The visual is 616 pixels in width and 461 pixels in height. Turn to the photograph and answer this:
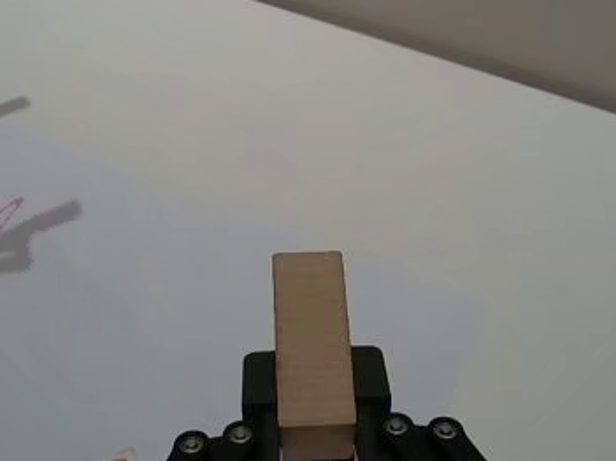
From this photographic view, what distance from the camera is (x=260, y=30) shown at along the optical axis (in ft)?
1.252

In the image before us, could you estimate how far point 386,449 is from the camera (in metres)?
0.153

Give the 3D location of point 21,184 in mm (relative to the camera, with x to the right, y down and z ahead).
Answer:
(-135, -22, 321)

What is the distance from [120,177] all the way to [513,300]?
0.184 metres

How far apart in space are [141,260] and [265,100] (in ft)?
0.356

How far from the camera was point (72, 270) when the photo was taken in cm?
29.1

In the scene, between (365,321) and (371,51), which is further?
(371,51)

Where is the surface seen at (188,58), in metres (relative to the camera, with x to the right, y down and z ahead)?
(-0.065, -0.094, 0.369)

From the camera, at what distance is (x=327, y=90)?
1.158 feet

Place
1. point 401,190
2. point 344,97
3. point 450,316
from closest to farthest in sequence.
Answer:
1. point 450,316
2. point 401,190
3. point 344,97

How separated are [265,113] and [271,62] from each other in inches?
1.49

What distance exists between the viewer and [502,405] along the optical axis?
0.259 metres

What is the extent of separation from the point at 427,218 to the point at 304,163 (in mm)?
63

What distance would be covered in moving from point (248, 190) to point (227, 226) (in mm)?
22

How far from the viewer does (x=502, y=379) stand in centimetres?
26.5

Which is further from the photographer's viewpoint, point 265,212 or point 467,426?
point 265,212

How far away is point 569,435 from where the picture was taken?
0.825 ft

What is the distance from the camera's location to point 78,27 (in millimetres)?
388

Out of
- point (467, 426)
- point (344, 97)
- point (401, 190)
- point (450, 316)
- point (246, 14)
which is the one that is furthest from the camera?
point (246, 14)

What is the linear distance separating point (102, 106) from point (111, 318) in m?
0.127

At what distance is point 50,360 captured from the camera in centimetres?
26.6

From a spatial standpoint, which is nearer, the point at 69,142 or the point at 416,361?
the point at 416,361

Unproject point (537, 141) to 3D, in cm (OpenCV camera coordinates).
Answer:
(10.9, -4.3, 32.8)
